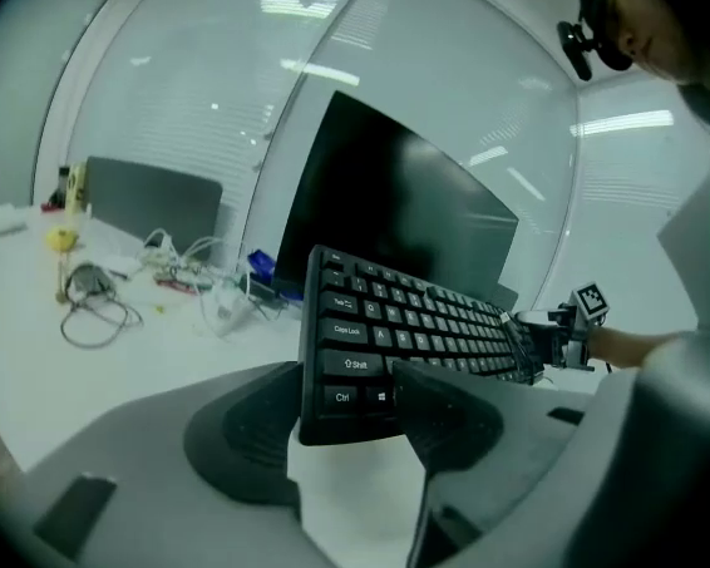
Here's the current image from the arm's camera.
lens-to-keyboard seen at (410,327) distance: 11.7 centimetres.
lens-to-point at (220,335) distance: 29.2 centimetres.
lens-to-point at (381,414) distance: 8.9 centimetres.
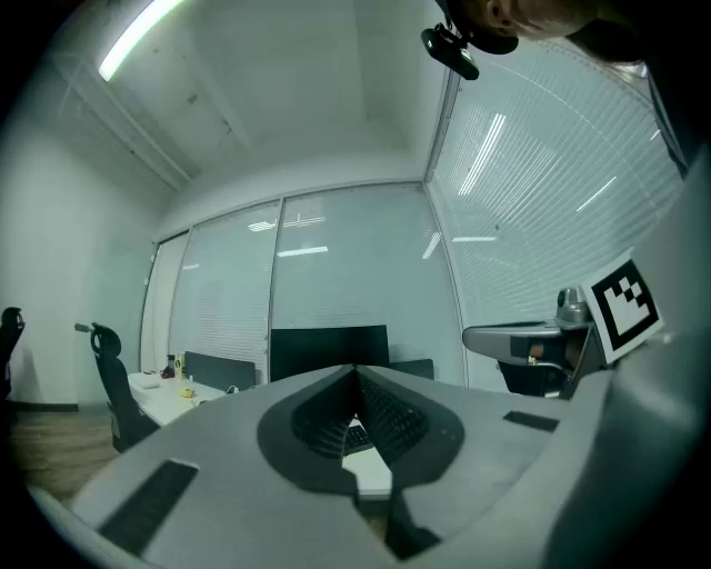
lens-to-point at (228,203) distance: 146.2 centimetres.
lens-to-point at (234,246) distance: 130.4 centimetres.
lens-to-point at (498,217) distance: 61.2 centimetres.
